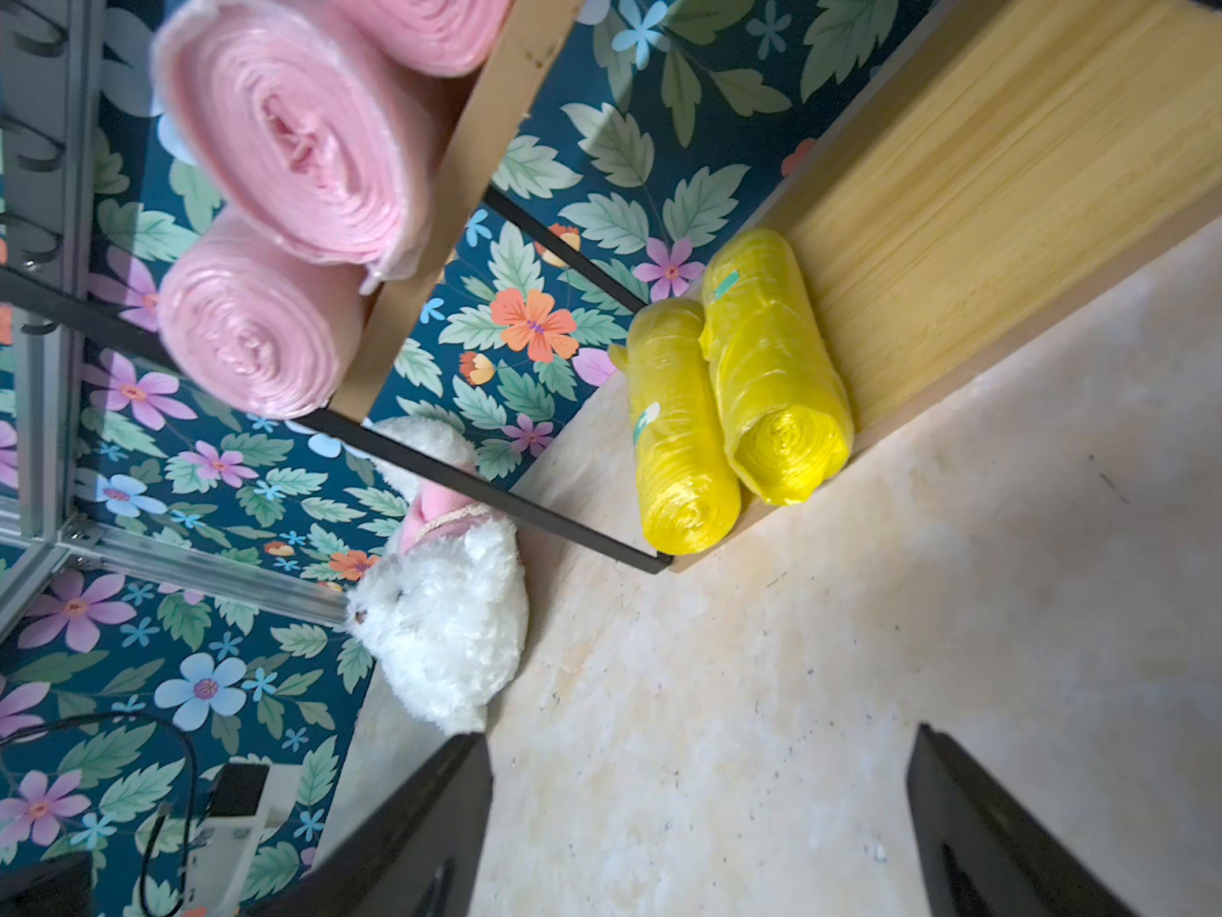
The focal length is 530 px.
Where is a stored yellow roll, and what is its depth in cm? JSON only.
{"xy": [687, 484], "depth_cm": 22.5}
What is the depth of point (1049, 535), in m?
0.15
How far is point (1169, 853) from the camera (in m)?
0.11
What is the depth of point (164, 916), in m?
0.58
